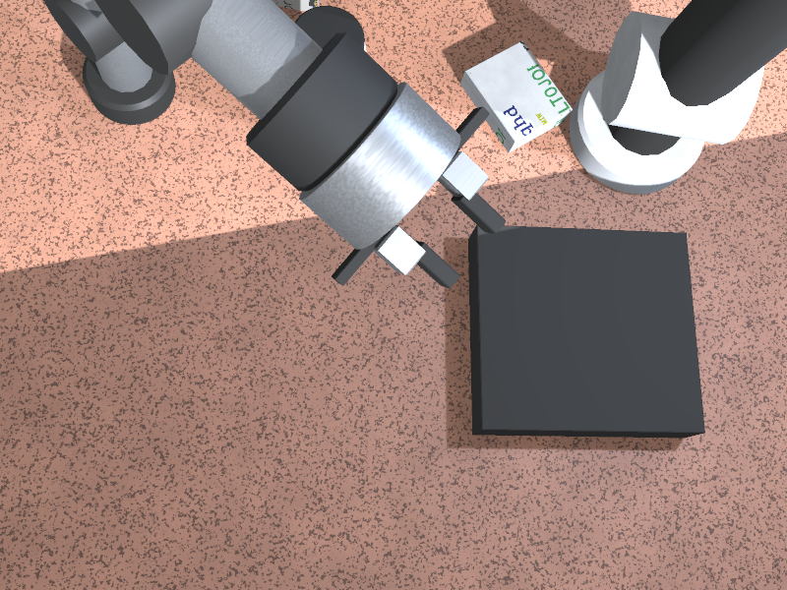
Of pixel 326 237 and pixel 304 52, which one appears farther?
pixel 326 237

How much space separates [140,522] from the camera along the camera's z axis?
0.709 m

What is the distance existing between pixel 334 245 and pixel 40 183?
10.66 inches

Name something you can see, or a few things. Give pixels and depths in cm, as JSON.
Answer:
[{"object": "box", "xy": [515, 95], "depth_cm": 82.3}]

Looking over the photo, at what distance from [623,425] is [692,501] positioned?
106 mm

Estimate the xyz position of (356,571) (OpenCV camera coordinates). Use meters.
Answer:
(-0.031, 0.231, 0.717)

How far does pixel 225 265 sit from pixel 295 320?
0.263ft

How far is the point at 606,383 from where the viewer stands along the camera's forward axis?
2.426 feet

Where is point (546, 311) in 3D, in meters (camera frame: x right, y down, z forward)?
(0.134, 0.014, 0.751)

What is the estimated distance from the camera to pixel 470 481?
0.747m

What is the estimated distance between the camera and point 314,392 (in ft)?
2.471

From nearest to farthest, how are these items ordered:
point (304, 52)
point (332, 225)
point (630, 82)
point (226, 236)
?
point (304, 52) < point (332, 225) < point (630, 82) < point (226, 236)

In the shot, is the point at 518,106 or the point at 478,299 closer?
the point at 478,299

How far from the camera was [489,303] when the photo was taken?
74.7 centimetres

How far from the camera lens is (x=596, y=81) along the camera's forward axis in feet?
2.715

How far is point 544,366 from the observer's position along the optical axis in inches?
29.04

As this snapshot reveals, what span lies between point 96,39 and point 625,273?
482 millimetres

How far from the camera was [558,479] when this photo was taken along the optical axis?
75.6cm
